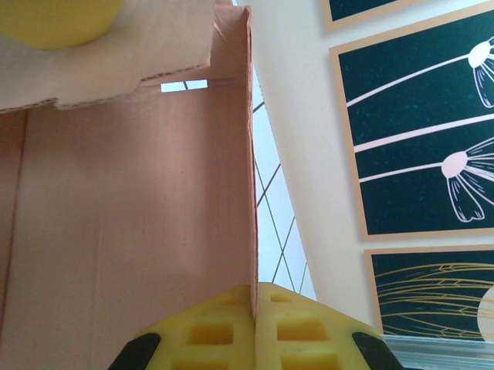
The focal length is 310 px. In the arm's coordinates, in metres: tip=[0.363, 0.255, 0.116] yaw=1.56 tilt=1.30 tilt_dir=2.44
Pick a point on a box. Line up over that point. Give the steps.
Box: pixel (127, 215)
Going straight down, the gripper lands at: (146, 303)
Offset right in the picture: about -0.007 m
Offset up in the picture: about 0.032 m
Picture right, in the arm's axes = (cos(yaw), sin(yaw)) = (cos(1.56), sin(1.56)) = (0.011, 1.000)
Picture up, in the arm's axes = (-sin(yaw), cos(yaw)) = (-1.000, 0.011)
Move = offset right * picture right + offset up * picture up = -0.007 * (0.011, 1.000) + 0.032 * (-1.000, 0.011) = (-0.032, -0.007) m
New position = tip + move = (0.363, 0.255) + (-0.032, -0.007) = (0.331, 0.248) m
Distance to move = sqrt((-0.032)^2 + (-0.007)^2) = 0.033 m
Lined up before moving (within 0.02 m)? 0.033 >= 0.02, so no
